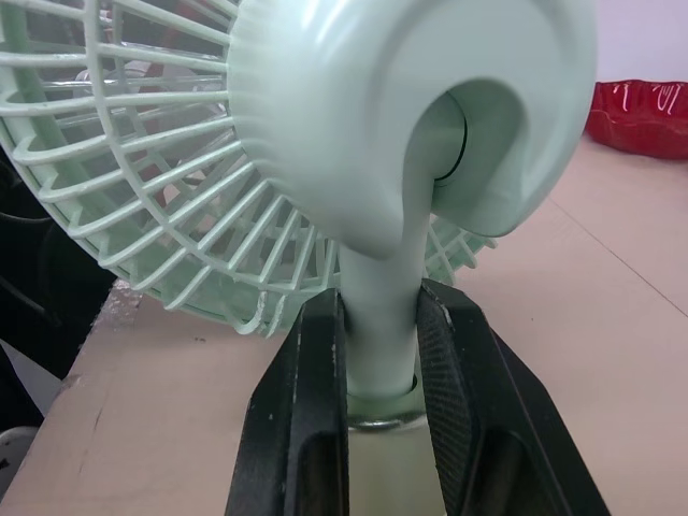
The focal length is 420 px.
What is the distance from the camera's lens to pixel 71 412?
222 mm

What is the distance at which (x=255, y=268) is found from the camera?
0.305ft

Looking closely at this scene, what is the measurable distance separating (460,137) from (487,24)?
17 millimetres

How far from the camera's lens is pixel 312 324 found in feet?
0.24

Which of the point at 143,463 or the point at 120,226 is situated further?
the point at 143,463

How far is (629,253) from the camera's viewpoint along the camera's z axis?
1.066 feet

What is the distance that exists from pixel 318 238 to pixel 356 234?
3.4 centimetres

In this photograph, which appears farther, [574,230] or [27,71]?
[574,230]

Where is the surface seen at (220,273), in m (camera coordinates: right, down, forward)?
(-0.026, 0.003, 0.090)

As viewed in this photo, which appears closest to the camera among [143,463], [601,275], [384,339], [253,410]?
[253,410]

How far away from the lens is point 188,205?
0.08 meters

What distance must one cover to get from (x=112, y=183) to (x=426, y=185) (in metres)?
0.06

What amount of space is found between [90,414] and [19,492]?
42mm

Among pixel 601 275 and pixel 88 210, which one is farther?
pixel 601 275

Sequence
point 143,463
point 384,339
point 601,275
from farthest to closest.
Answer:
1. point 601,275
2. point 143,463
3. point 384,339

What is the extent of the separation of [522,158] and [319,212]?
1.25 inches

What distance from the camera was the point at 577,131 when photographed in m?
0.06

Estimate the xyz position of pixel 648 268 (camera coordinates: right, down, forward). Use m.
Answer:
(0.225, 0.007, 0.308)

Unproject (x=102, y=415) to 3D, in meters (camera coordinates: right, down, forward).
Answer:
(-0.127, 0.082, 0.220)

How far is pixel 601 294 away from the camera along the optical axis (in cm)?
28.7

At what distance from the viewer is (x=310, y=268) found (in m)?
0.10

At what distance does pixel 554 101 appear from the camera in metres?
0.06

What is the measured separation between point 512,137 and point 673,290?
0.30 metres
